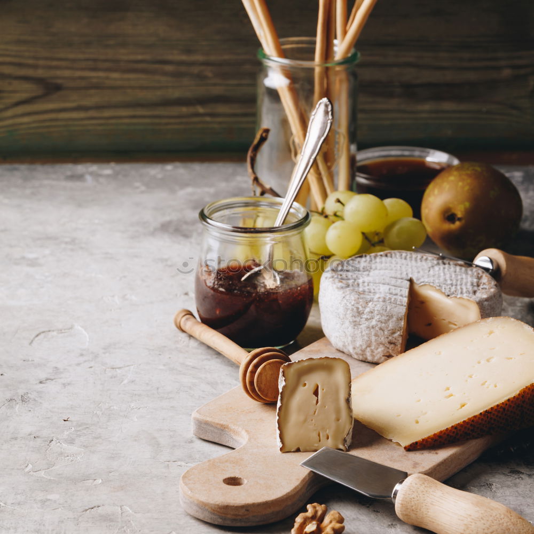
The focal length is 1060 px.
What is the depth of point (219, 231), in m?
0.625
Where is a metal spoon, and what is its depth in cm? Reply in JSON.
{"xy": [298, 177], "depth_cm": 65.3}
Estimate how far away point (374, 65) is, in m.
0.994
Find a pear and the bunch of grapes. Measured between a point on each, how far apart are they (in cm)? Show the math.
Pear: pixel (471, 209), depth ≈ 73.7 cm
Bunch of grapes: pixel (362, 226), depth ≈ 69.5 cm
Difference in the image plane ≈ 8.1 cm
Depth difference = 73.7 − 69.5 = 4.2 cm
Total distance = √(difference in the image plane² + depth difference²) = √(8.1² + 4.2²) = 9.1 cm
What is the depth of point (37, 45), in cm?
97.1
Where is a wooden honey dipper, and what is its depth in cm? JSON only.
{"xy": [248, 362], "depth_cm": 56.6}
